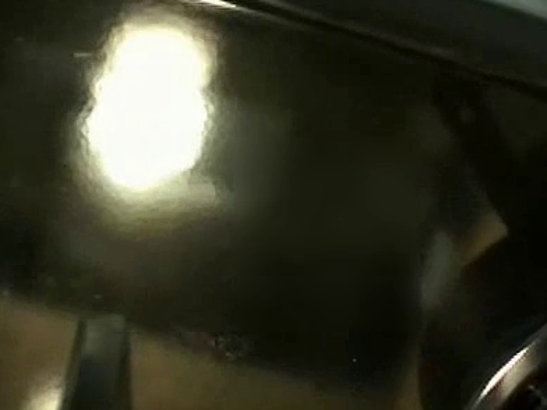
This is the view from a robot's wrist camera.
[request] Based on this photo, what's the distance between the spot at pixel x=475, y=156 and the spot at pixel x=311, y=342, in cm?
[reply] 10.1
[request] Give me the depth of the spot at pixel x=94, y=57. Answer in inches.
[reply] 14.3
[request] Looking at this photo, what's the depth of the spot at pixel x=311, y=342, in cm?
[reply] 42.1
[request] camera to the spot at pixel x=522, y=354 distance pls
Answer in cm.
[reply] 42.1
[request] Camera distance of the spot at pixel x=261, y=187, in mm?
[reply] 388
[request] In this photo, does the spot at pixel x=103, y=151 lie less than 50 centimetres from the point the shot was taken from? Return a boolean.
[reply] True
